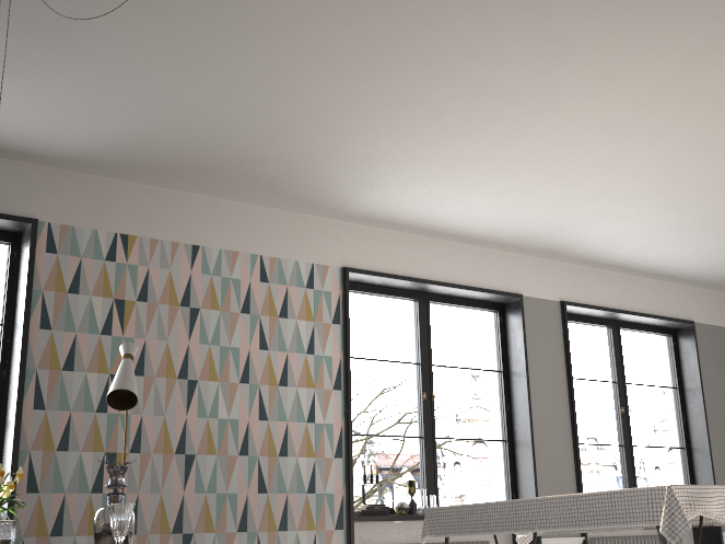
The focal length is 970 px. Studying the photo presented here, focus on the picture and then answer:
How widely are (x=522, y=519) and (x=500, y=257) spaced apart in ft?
11.4

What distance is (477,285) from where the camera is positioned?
26.7 ft

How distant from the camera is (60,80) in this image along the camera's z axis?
17.1ft

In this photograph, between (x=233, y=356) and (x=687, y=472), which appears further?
(x=687, y=472)

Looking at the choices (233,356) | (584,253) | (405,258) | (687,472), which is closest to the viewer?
(233,356)

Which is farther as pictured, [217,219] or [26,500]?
[217,219]

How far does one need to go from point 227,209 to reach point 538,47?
2.88 m

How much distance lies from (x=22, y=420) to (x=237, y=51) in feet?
8.57

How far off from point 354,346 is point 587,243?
121 ft

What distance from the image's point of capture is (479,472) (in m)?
46.9

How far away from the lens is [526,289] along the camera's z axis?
27.7 feet

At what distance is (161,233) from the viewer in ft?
21.9

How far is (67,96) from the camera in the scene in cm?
540

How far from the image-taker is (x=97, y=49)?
4904 mm

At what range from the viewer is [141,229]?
660 cm

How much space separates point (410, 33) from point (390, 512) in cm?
396

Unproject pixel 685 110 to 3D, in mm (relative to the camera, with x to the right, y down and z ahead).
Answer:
(1939, -973, 5707)

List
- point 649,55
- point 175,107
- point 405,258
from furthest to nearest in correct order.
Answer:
point 405,258 → point 175,107 → point 649,55

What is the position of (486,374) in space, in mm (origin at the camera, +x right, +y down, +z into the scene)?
(6227, 5164, 48644)

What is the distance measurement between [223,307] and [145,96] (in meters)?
1.86

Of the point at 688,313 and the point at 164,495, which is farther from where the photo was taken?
the point at 688,313

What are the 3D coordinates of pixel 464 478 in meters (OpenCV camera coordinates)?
(4.86, 9.84, 46.28)

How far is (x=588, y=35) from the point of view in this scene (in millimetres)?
4839
